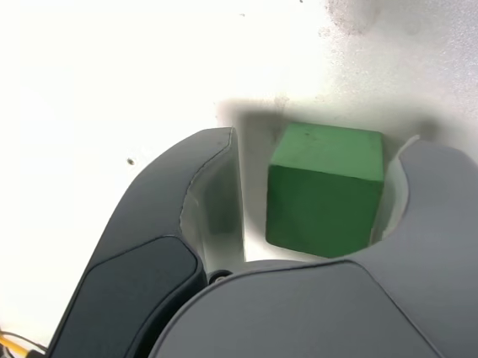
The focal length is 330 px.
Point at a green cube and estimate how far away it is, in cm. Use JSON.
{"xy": [326, 168], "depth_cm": 11.3}
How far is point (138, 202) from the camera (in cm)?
8.5
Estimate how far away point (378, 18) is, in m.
0.121
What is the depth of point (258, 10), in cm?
13.4
